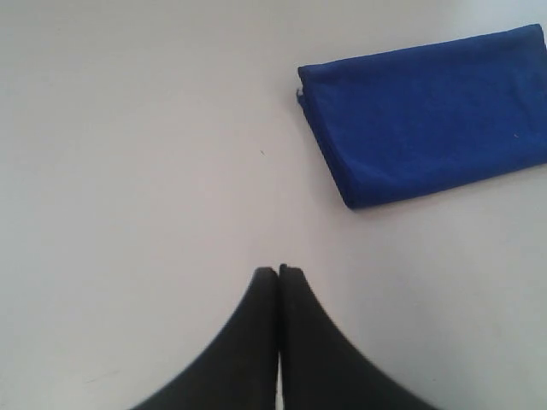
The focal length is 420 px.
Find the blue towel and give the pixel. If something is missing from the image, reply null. [432, 111]
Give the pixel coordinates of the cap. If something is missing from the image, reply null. null
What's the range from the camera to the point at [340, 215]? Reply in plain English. 38.8 cm from the camera.
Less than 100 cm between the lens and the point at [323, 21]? Yes
